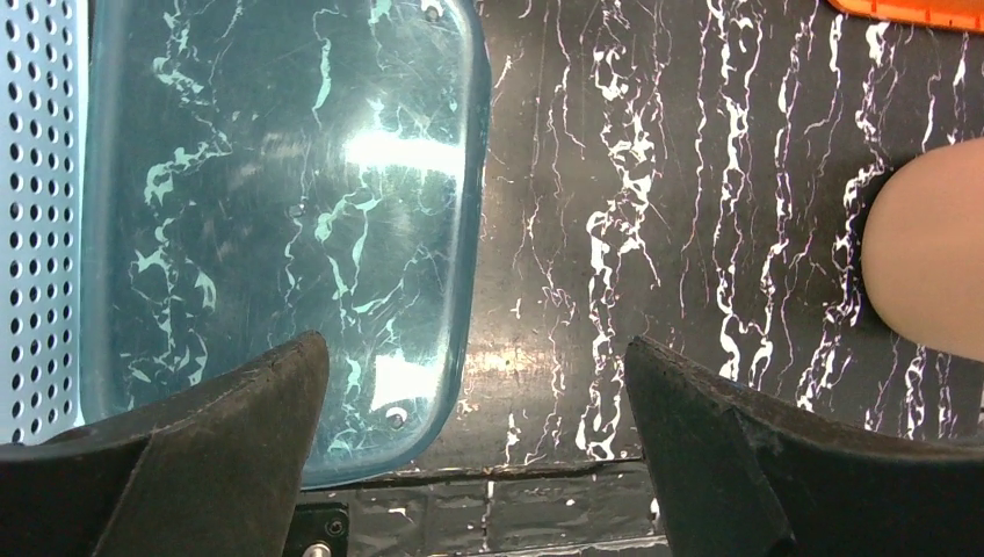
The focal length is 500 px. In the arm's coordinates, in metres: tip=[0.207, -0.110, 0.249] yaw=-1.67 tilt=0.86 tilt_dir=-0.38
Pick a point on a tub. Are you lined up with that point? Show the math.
Tub: pixel (36, 209)
Spot straight below the gripper: (381, 287)
Gap right in the image: about -0.193 m
Gap up in the image: about 0.049 m
Image right, in the arm's axes = (cos(yaw), sin(yaw)) = (cos(-1.67), sin(-1.67)) = (-0.099, -0.995)
Image up, in the arm's axes = (-sin(yaw), cos(yaw)) = (0.995, -0.099)
Move = gap right * image right + gap up * image up = -0.193 * (-0.099, -0.995) + 0.049 * (0.995, -0.099) = (0.068, 0.187) m
Target = tip + move = (0.207, -0.110) + (0.068, 0.187) = (0.275, 0.077) m
Distance to move = sqrt(0.068^2 + 0.187^2) = 0.199 m
Lined up (within 0.02 m)? 0.199 >= 0.02, so no
